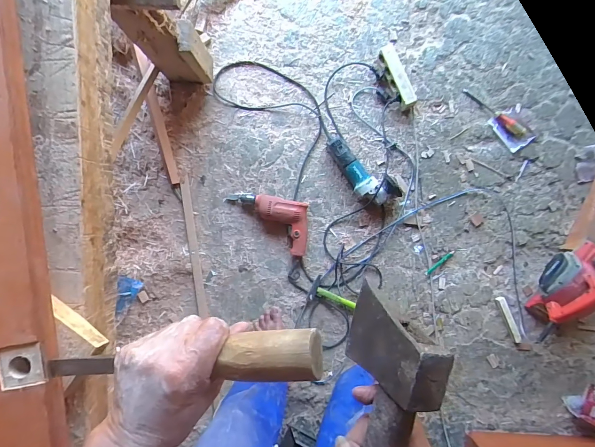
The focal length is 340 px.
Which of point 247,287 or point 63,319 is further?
point 247,287

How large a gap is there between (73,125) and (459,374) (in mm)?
1176

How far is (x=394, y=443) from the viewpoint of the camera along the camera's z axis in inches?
9.89

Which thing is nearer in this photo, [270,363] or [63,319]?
[270,363]

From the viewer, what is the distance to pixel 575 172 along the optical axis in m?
1.03

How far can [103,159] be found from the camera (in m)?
0.46

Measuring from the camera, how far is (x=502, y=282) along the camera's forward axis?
1.05 m

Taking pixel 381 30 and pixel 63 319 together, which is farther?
pixel 381 30

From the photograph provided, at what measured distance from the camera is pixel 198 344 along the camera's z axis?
0.869ft

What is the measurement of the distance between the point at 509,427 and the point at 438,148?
0.90 meters

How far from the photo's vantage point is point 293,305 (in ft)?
3.50

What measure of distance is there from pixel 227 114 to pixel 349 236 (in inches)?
21.74

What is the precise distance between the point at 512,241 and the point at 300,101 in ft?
2.62

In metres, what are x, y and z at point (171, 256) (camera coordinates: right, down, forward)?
(-0.393, 0.104, 1.051)

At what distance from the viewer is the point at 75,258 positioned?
39.0cm

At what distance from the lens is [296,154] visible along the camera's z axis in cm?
108.3

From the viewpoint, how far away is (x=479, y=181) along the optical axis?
3.461 feet

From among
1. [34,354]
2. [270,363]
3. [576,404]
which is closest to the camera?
[270,363]

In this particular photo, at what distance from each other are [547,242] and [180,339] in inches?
45.06

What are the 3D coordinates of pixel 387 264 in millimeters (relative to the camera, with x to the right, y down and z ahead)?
(285, 129, 1063)

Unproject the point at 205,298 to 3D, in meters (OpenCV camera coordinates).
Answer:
(-0.290, 0.236, 1.060)

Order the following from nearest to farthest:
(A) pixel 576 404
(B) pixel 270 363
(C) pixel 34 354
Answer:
(B) pixel 270 363 < (C) pixel 34 354 < (A) pixel 576 404

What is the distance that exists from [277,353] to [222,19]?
3.735 feet
